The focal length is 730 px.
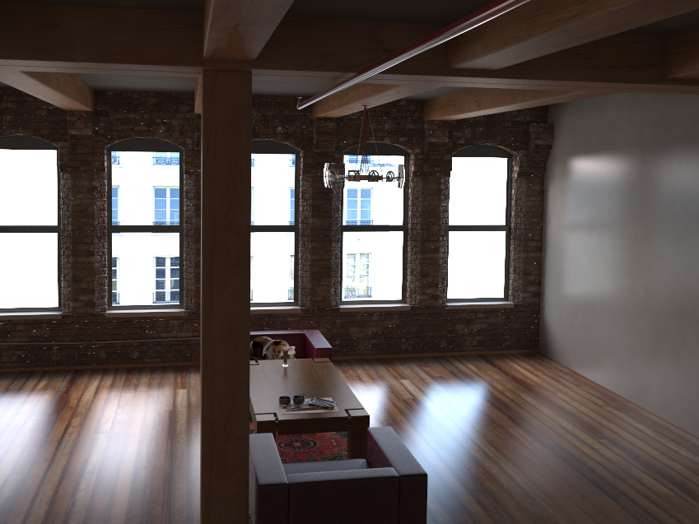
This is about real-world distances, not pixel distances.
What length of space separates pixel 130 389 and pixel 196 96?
3.42m

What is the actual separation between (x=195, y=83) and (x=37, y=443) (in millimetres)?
3827

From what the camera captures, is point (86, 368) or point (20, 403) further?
point (86, 368)

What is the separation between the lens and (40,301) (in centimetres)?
889

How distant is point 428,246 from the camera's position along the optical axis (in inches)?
382

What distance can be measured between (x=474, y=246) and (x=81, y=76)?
18.0 feet

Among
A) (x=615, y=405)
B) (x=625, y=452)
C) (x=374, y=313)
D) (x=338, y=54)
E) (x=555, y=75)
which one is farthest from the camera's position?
(x=374, y=313)

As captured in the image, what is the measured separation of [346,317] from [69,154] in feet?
13.1

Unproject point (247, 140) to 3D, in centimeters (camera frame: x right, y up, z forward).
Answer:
(-61, 73, 430)

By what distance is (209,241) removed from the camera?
14.2 ft

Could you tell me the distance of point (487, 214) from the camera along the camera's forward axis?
10.0 meters

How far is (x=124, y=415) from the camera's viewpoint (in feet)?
24.1

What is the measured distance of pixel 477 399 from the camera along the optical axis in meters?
8.13

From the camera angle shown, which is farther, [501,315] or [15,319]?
[501,315]

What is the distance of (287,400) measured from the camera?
6093 millimetres

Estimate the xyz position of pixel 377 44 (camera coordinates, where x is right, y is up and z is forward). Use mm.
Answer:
(167, 1294, 4274)

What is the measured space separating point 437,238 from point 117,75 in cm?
464

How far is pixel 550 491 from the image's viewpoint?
591cm

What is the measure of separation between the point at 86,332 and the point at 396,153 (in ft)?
14.9

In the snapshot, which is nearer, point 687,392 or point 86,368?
point 687,392

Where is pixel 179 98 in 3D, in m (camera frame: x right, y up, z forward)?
(-2.08, 1.99, 8.72)

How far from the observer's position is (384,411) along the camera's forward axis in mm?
7659

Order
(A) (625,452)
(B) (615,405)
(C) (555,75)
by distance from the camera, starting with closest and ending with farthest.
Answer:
1. (C) (555,75)
2. (A) (625,452)
3. (B) (615,405)
